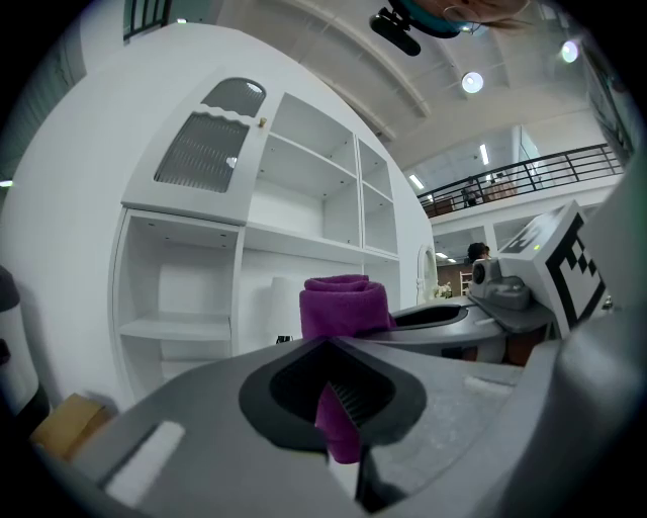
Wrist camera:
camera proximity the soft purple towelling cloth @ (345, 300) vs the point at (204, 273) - the soft purple towelling cloth @ (345, 300)
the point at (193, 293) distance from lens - 41 cm
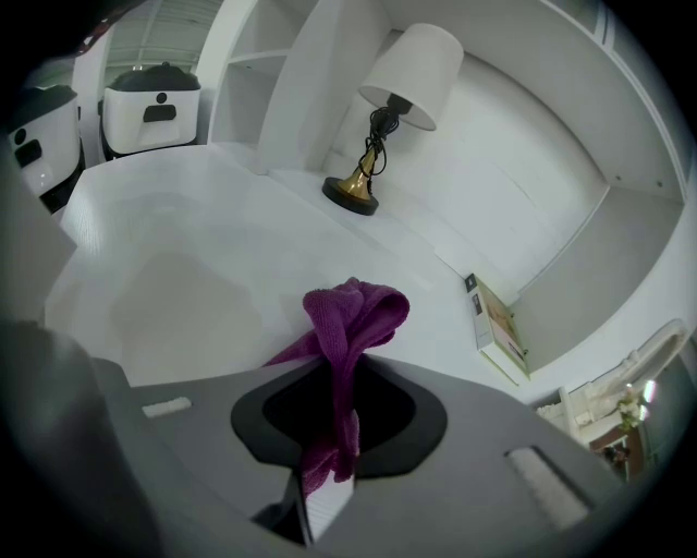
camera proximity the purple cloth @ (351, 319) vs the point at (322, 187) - the purple cloth @ (351, 319)
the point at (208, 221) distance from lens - 17 cm
